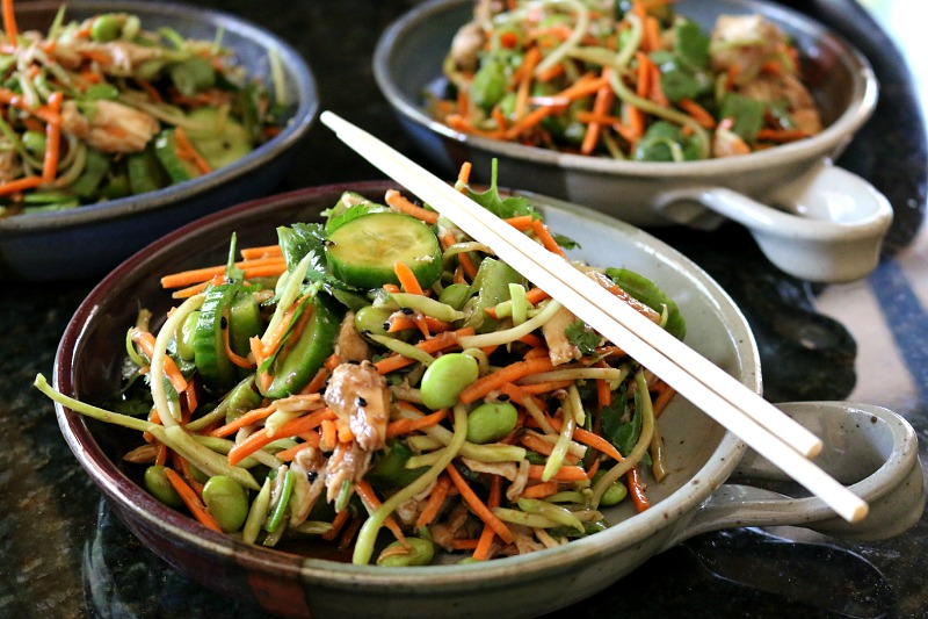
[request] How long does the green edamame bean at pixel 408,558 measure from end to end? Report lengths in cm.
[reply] 1.8 cm
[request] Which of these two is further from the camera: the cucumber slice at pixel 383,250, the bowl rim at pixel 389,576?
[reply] the cucumber slice
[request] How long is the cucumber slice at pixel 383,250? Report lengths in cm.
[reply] 3.9 cm
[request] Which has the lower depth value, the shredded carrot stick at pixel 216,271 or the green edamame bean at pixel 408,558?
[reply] the green edamame bean
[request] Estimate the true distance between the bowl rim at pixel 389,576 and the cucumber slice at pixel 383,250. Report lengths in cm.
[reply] 12.2 cm
